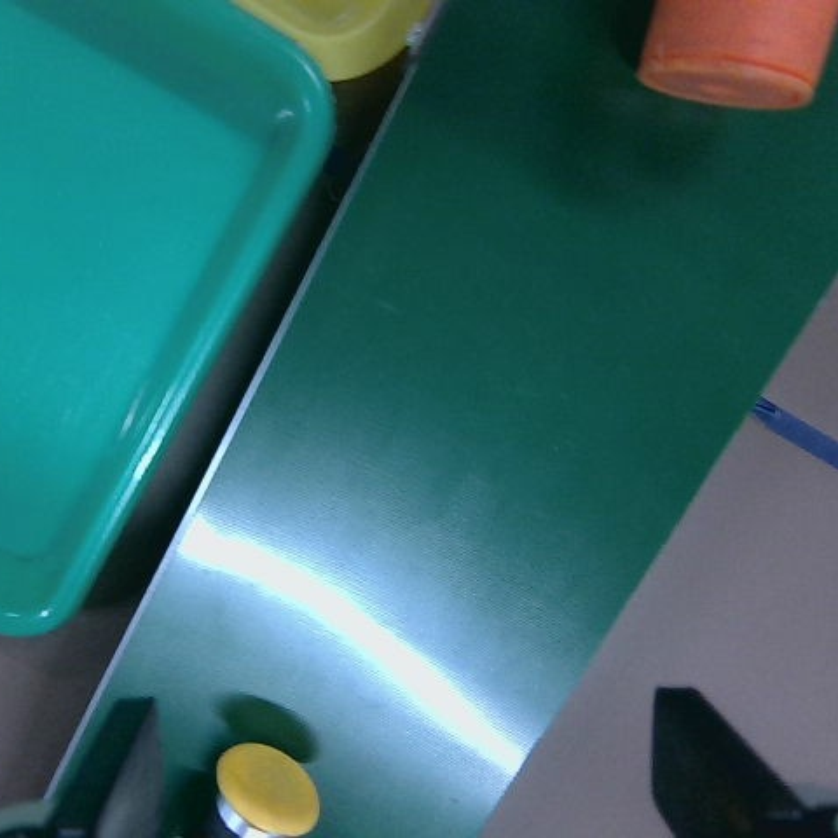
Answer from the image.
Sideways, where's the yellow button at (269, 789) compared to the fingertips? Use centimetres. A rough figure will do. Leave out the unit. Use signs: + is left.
4
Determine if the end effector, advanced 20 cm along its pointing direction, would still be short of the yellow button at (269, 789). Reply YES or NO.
NO
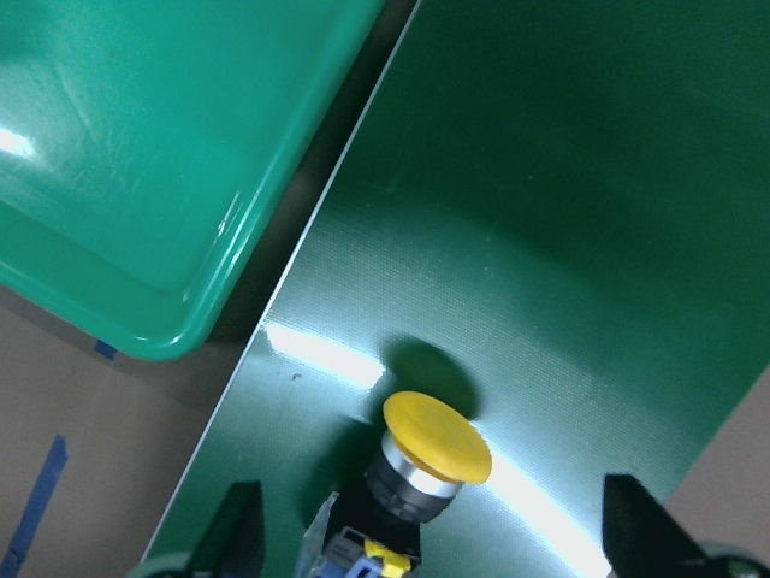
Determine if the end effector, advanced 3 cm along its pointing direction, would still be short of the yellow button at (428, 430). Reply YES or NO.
NO
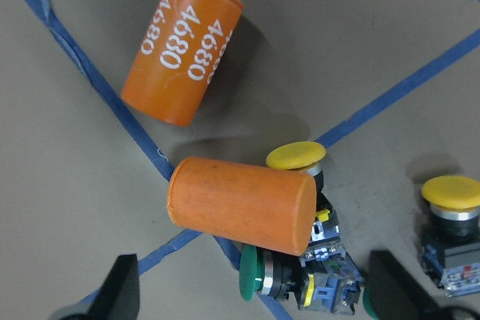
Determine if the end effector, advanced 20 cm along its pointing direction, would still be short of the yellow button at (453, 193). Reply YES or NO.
NO
